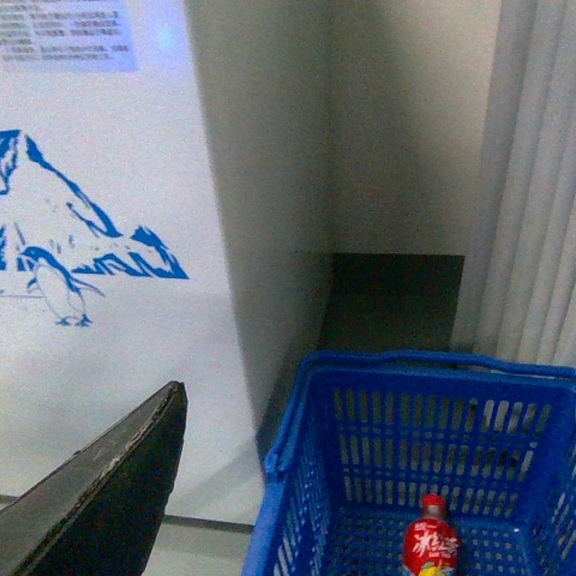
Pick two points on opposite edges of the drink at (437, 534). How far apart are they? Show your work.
Actual span ≈ 6.3 cm
Edges: (405, 534), (456, 534)
Apparent span = 456 - 405 = 51 px
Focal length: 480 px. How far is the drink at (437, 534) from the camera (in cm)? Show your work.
Depth = focal length · actual span / apparent span = 480 · 6.3 / 51 = 59.3 cm
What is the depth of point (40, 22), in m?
0.30
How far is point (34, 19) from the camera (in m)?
0.30
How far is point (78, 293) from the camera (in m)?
0.43
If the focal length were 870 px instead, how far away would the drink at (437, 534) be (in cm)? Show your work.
Depth = focal length · actual span / apparent span = 870 · 6.3 / 51 = 107.5 cm
